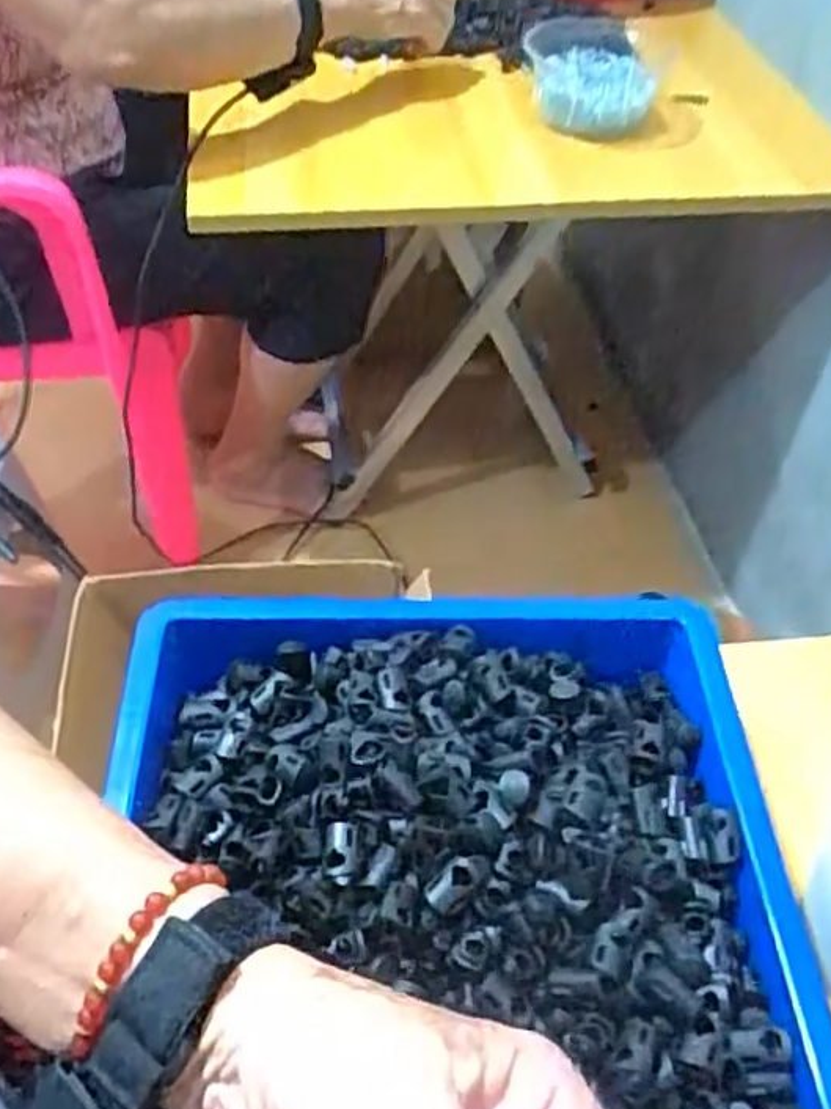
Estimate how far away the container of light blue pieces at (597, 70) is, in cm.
86.3
